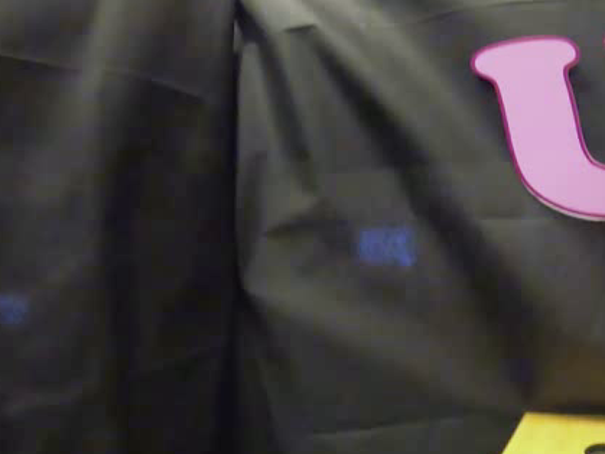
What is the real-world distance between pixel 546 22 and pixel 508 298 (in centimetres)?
49.7

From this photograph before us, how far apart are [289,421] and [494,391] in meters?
0.337

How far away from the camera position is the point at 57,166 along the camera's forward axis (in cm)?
41.5

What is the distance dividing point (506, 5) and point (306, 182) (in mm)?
477

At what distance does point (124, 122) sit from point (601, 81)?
24.81 inches

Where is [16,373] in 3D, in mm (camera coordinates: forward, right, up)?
(336, -258, -131)

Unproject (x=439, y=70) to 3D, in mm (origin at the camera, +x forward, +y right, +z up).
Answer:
(667, 205, 288)

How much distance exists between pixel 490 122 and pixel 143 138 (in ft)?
1.561

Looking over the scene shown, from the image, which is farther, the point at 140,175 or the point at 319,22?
the point at 319,22

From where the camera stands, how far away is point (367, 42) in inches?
28.01

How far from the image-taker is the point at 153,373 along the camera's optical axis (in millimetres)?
483

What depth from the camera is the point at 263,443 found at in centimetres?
64.8

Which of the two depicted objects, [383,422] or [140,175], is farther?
[383,422]

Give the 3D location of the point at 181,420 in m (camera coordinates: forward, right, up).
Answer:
(0.504, -0.152, -0.261)

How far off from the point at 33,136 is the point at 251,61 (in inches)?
18.97

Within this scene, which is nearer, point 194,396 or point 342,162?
point 194,396

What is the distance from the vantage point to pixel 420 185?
2.224ft

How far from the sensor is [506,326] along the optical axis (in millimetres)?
627

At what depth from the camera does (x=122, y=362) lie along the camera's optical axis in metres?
0.443

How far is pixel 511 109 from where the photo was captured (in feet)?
2.024

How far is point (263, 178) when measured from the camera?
2.471 ft
